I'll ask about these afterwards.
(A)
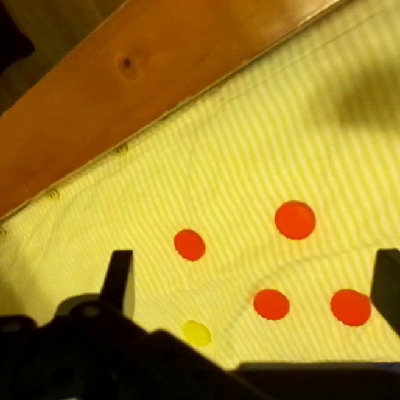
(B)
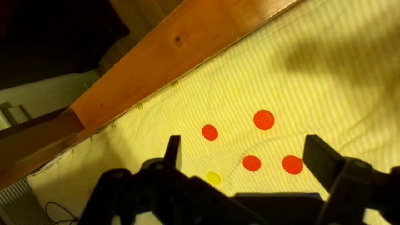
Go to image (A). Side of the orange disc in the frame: right.
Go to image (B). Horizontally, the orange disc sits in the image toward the right.
